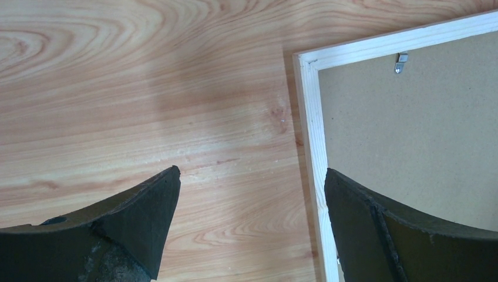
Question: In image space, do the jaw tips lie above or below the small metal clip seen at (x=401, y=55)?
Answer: In the photo, the jaw tips are below the small metal clip seen at (x=401, y=55).

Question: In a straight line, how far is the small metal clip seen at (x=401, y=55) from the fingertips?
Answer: It measures 16.4 centimeters.

